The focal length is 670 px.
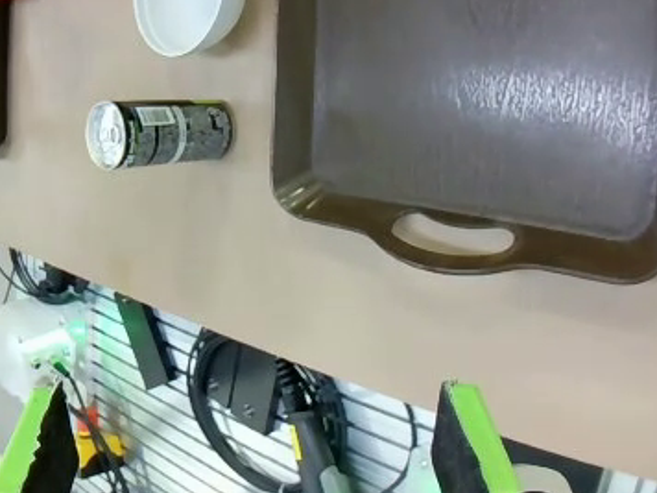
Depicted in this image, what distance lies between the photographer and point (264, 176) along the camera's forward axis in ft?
1.76

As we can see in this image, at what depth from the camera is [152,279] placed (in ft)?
2.13

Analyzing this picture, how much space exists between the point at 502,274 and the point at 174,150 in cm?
26.1

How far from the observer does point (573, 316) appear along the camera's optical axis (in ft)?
1.30

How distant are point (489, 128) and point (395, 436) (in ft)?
1.26

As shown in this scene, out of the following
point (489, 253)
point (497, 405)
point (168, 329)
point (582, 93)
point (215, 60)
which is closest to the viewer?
point (582, 93)

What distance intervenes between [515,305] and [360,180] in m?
0.14

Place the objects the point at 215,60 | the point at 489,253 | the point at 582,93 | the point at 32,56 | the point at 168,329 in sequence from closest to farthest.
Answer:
the point at 582,93 < the point at 489,253 < the point at 215,60 < the point at 32,56 < the point at 168,329

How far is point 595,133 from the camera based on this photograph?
36.8 cm

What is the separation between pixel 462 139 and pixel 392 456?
0.39m

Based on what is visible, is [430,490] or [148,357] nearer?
[430,490]

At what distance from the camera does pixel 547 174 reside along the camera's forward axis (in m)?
0.39

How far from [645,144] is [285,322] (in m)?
0.31

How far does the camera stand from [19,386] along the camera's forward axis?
3.236ft

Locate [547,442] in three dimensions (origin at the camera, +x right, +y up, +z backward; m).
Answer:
(0.146, -0.129, -0.417)

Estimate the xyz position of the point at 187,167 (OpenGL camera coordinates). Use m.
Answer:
(-0.127, 0.071, -0.593)

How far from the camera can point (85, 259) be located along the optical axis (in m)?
0.72

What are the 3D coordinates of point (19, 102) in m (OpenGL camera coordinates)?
(-0.391, 0.183, -0.777)

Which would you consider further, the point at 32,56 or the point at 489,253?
the point at 32,56

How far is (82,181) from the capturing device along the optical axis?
707 mm

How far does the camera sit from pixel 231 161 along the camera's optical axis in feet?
1.83

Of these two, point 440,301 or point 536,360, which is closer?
point 536,360

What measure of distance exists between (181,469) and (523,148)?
714 millimetres
